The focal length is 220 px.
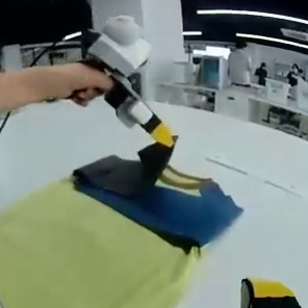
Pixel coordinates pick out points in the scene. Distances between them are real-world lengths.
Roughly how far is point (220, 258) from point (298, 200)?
0.946 feet

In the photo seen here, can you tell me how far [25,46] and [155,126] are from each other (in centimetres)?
649.3

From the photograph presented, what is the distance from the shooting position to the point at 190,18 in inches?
205.53

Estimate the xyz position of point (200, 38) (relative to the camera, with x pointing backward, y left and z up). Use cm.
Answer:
(-566.3, -145.5, 335.2)

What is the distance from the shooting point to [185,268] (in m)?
0.25

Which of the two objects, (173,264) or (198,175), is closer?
(173,264)

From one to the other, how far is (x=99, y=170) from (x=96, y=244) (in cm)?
22.4

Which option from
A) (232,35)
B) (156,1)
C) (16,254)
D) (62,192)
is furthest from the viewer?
(232,35)

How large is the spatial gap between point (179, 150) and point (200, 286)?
0.45 metres

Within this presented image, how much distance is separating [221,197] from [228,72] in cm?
242.8

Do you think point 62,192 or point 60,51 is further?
point 60,51

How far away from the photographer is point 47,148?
0.66 m

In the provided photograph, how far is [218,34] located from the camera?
5416 millimetres

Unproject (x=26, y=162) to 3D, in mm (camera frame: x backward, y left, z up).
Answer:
(-556, 361, -17)

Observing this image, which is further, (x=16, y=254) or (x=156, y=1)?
(x=156, y=1)

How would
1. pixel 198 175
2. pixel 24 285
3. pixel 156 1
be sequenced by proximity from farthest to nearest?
1. pixel 156 1
2. pixel 198 175
3. pixel 24 285

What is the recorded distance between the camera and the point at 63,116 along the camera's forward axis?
109.0 cm

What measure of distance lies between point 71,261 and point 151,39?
10.105 ft

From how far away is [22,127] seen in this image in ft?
3.04

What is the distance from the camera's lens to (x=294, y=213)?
0.39 metres

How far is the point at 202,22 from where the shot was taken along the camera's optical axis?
5284 millimetres

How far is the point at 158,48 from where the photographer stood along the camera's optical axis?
2.93 meters

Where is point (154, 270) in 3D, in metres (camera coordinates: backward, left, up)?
(-0.256, -0.005, -0.149)
